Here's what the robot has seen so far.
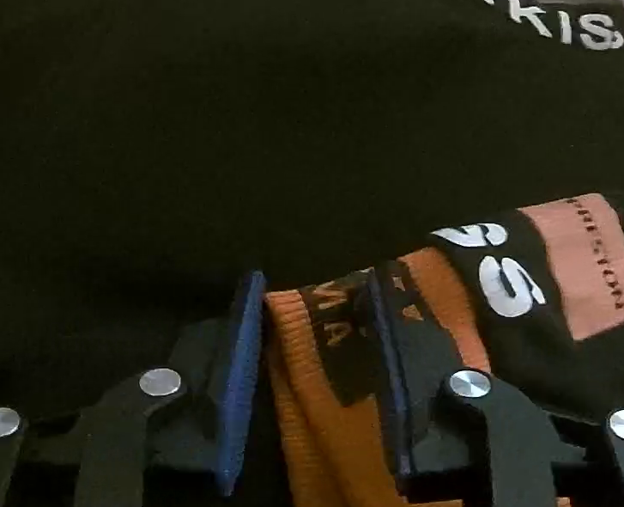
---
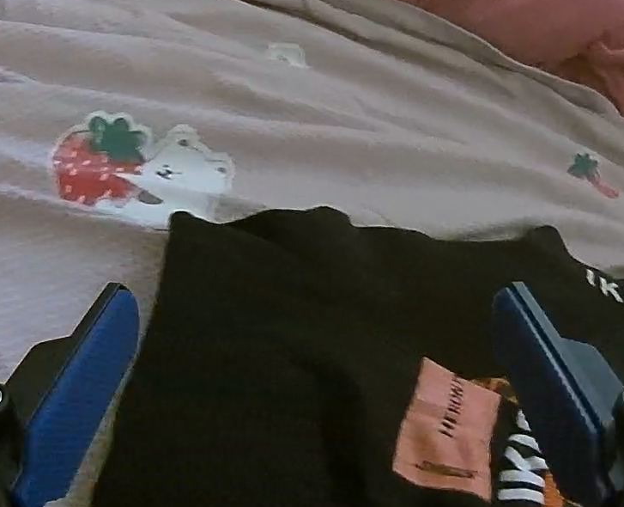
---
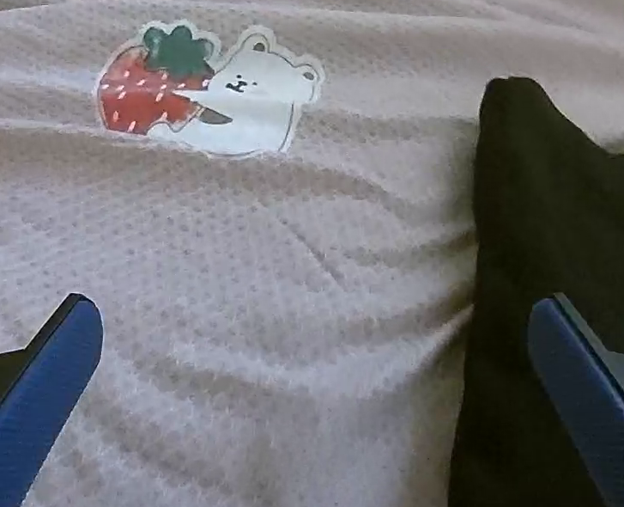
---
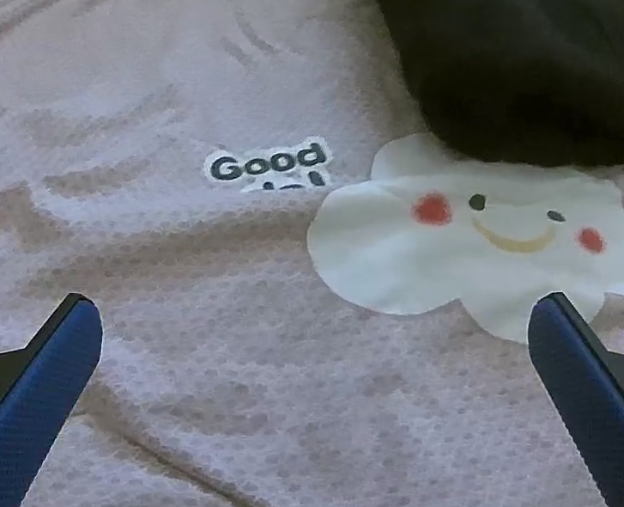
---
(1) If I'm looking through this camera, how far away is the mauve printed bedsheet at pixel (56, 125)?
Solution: The depth of the mauve printed bedsheet at pixel (56, 125) is 8.2 inches.
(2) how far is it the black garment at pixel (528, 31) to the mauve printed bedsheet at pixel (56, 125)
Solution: The straight-line distance between the black garment at pixel (528, 31) and the mauve printed bedsheet at pixel (56, 125) is 8.1 inches.
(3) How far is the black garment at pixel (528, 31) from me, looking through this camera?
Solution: The estimated depth of the black garment at pixel (528, 31) from the camera is 7.4 inches.
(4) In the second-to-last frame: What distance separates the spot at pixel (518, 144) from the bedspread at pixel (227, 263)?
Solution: The estimated distance from the bedspread at pixel (227, 263) to the spot at pixel (518, 144) is 4.9 inches.
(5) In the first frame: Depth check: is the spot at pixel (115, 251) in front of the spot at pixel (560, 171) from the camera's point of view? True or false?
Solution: True.
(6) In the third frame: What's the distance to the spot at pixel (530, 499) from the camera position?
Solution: The spot at pixel (530, 499) appears at a camera distance of 5.3 inches.
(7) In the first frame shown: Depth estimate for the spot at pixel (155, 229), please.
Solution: The distance between the lens and the spot at pixel (155, 229) is 4.6 inches.
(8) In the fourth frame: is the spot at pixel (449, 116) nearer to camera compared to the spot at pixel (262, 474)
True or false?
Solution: False.
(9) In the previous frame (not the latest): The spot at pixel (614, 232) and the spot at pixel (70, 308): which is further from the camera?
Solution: Of the spot at pixel (614, 232) and the spot at pixel (70, 308), the one sitting further away is the spot at pixel (614, 232).
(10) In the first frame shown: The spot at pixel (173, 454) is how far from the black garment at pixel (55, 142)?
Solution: The estimated distance from the spot at pixel (173, 454) to the black garment at pixel (55, 142) is 3.2 inches.
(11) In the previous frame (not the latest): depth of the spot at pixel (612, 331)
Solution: The spot at pixel (612, 331) sits 6.7 inches from the camera.
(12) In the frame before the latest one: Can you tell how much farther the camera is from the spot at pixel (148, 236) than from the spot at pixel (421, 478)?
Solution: Depth-wise, the spot at pixel (148, 236) exceeds the spot at pixel (421, 478) by 1.0 inches.
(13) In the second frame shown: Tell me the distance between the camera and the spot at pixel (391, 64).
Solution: The camera sees the spot at pixel (391, 64) at a depth of 17.6 inches.
